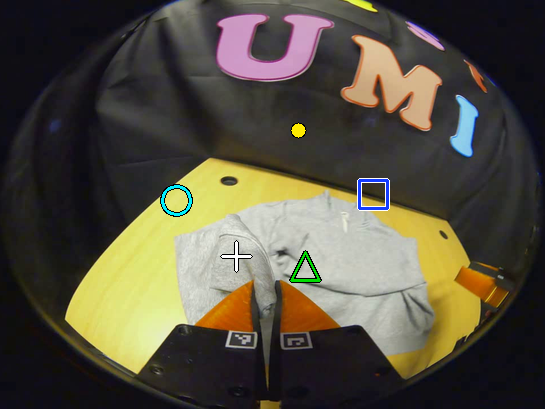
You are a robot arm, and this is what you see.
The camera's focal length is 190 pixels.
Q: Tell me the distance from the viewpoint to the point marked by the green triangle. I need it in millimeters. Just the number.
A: 295
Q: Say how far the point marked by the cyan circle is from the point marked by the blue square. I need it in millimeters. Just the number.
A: 603
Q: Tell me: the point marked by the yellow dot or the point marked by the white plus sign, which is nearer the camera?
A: point marked by the white plus sign
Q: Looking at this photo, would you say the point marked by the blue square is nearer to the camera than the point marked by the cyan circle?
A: Nope.
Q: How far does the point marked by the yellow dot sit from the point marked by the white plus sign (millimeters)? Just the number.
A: 437
